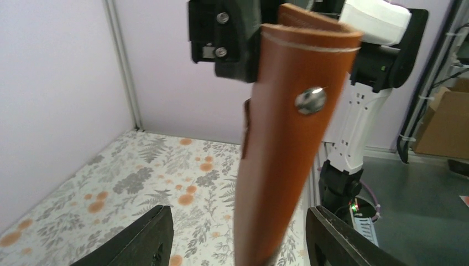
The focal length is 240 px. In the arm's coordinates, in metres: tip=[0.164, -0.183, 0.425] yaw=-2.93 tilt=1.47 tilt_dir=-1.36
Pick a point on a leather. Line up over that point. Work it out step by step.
Leather: pixel (309, 45)
Spot straight below the gripper: (240, 219)
Error right in the image ~ 0.017 m
Error up in the image ~ -0.005 m, after correcting for the viewing angle (in raw pixels, the point is above the landing spot)
Image right, in the arm's axes = (cos(yaw), sin(yaw)) = (cos(-2.93), sin(-2.93)) = (-0.978, -0.210)
Image up, in the arm's axes = (-sin(yaw), cos(yaw)) = (0.210, -0.978)
Move = error right * image right + error up * image up = 0.017 * (-0.978, -0.210) + (-0.005) * (0.210, -0.978) = (-0.018, 0.001) m
Target = tip + move = (0.164, -0.183) + (-0.018, 0.001) = (0.146, -0.182) m
Length of the move = sqrt((-0.018)**2 + 0.001**2) = 0.018 m
Lined up before moving (within 0.02 m)? 0.018 < 0.02, so yes
